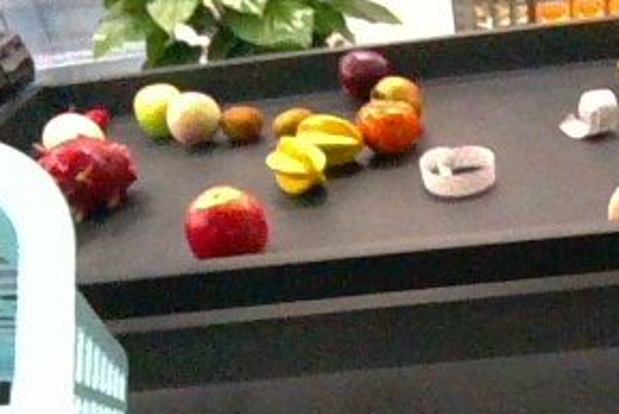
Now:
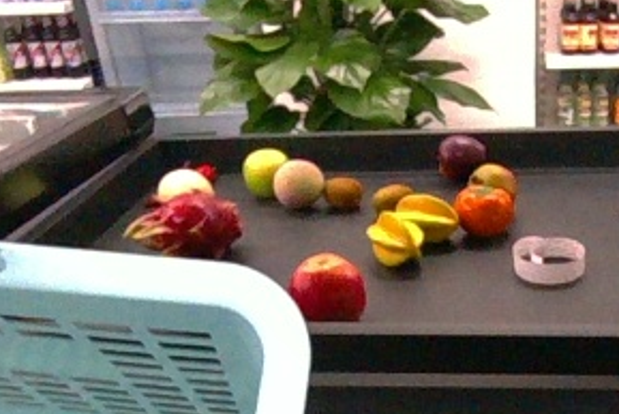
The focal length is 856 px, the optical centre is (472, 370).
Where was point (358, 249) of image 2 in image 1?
[260, 180]
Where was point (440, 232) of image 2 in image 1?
[344, 154]
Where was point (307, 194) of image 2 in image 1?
[203, 127]
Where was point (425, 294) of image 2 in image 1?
[332, 219]
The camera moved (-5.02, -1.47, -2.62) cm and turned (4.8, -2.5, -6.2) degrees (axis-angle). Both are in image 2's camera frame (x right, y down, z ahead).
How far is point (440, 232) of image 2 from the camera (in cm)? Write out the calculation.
Same point in image 1: (344, 154)
Lens distortion: small
Without the rotation = (344, 154) rotated by (-4.8, 2.5, 6.2) degrees = (403, 219)
Parallax in x = 403 − 440 = -37 px
Pixels from centre = 403 − 472 = -69 px
Depth = (focal length × move right − pixels from centre × move ahead) / parallax = (856 × (-5.02) − (-69) × (-2.62)) / (-37) = (-4297.12 − 180.78) / (-37) = -4477.9 / (-37) = 121.0 cm
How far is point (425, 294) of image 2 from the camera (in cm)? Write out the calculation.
Same point in image 1: (332, 219)
Lens distortion: small
Without the rotation = (332, 219) rotated by (-4.8, 2.5, 6.2) degrees = (384, 281)
Parallax in x = 384 − 425 = -41 px
Pixels from centre = 384 − 472 = -88 px
Depth = (focal length × move right − pixels from centre × move ahead) / parallax = (856 × (-5.02) − (-88) × (-2.62)) / (-41) = (-4297.12 − 230.56) / (-41) = -4527.68 / (-41) = 110.4 cm
